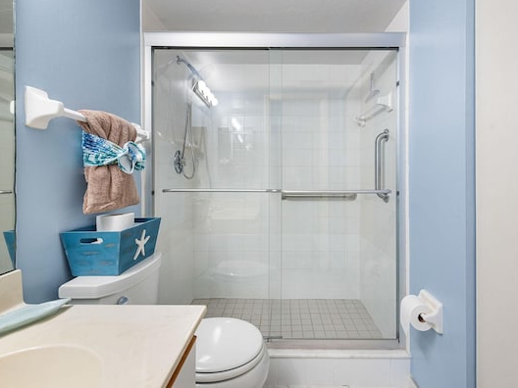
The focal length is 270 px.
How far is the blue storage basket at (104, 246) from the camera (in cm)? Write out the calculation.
Edges: (60, 240), (160, 222)
Real span ≈ 38.3 cm
Apparent span = sqrt((160 - 60)^2 + (240 - 222)^2) = 102 px
Depth = focal length * real span / apparent span = 270 * 38.3 / 102 = 101.4 cm
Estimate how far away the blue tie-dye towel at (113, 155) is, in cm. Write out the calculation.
Edges: (81, 147), (146, 158)
Real span ≈ 25.8 cm
Apparent span = sqrt((146 - 81)^2 + (158 - 147)^2) = 66 px
Depth = focal length * real span / apparent span = 270 * 25.8 / 66 = 105.5 cm
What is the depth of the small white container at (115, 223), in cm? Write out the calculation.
Edges: (95, 223), (134, 221)
Real span ≈ 15.8 cm
Apparent span = sqrt((134 - 95)^2 + (223 - 221)^2) = 39 px
Depth = focal length * real span / apparent span = 270 * 15.8 / 39 = 109.4 cm
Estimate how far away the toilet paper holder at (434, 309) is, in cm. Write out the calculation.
Edges: (421, 289), (441, 334)
Real span ≈ 22.0 cm
Apparent span = sqrt((441 - 421)^2 + (334 - 289)^2) = 49 px
Depth = focal length * real span / apparent span = 270 * 22.0 / 49 = 121.2 cm
